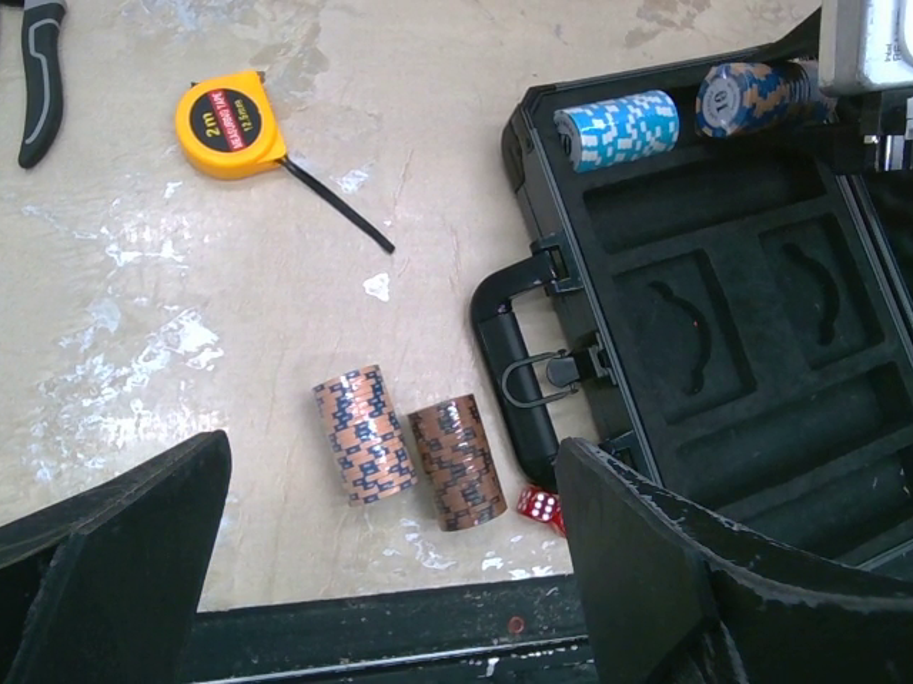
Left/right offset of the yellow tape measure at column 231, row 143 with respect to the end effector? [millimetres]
Left by 103 millimetres.
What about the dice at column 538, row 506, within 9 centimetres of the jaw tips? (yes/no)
No.
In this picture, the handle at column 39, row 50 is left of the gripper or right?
Left.
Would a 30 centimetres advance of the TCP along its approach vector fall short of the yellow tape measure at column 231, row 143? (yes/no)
No.
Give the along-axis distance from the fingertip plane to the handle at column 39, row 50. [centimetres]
Approx. 27.5 centimetres.
